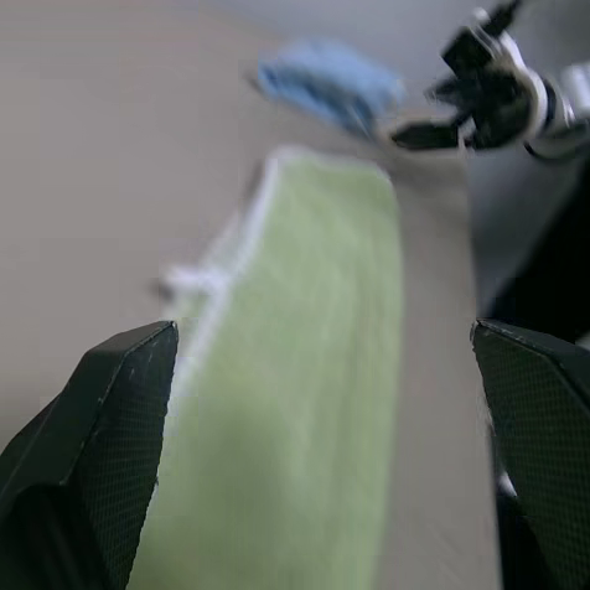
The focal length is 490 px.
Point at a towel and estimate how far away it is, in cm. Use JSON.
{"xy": [322, 77], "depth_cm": 52.8}
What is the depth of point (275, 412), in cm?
21.8
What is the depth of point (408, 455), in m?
0.232
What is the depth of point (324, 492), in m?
0.198
